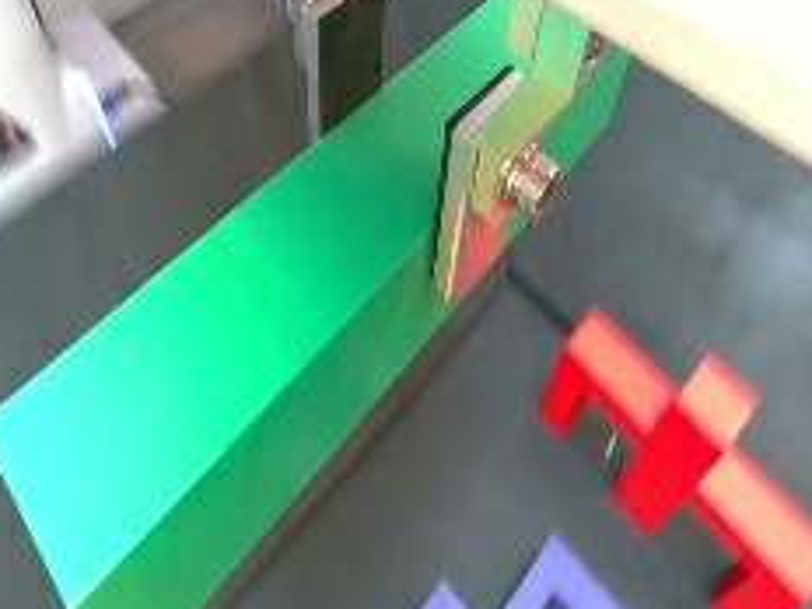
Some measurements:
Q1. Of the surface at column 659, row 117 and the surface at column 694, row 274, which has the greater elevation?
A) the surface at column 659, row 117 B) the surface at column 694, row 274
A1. A

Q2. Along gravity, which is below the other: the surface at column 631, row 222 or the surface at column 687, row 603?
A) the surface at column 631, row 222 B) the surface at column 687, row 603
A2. B

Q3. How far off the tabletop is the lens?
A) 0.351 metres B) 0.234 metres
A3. A

